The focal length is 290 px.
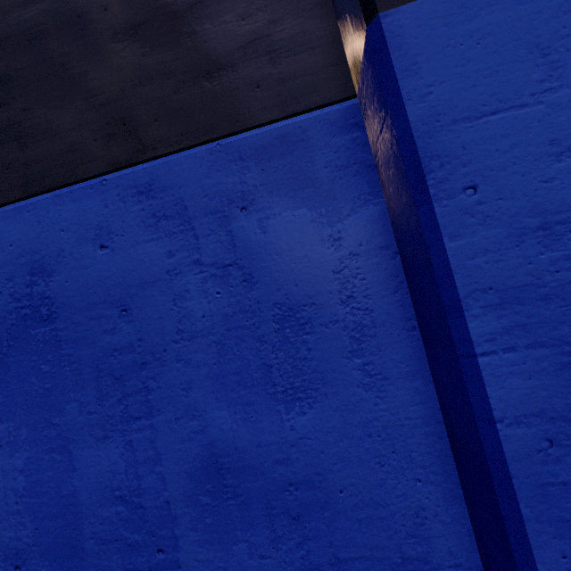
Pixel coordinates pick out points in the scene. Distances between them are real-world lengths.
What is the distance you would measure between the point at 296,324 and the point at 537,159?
1362 mm

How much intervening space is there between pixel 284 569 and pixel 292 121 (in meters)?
2.73

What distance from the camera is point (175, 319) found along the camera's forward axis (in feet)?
6.17

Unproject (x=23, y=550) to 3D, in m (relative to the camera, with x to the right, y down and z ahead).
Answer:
(-1.75, 1.77, 1.91)

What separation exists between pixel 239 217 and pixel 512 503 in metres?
1.91

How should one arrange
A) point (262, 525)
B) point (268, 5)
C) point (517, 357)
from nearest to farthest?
1. point (517, 357)
2. point (262, 525)
3. point (268, 5)

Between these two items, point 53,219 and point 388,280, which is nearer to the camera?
point 388,280

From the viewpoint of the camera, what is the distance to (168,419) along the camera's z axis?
6.01 feet

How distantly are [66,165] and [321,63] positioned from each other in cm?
195

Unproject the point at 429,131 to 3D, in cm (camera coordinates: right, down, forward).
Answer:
(63, -67, 125)

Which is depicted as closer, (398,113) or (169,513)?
(398,113)

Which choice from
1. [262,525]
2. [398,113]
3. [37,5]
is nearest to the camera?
[398,113]

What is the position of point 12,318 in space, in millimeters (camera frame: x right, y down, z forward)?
(-1977, 235, 2064)

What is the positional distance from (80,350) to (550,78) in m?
2.94

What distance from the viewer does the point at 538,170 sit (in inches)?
46.0

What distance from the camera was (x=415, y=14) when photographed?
4.25 feet

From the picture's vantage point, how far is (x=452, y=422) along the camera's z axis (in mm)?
1456

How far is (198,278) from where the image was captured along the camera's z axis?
188 centimetres

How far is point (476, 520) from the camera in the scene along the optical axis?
56.6 inches

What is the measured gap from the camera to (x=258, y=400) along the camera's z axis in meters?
1.76

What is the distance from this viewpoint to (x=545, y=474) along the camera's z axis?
1080 millimetres

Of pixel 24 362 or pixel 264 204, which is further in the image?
pixel 24 362

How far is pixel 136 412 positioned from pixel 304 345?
46.9 inches
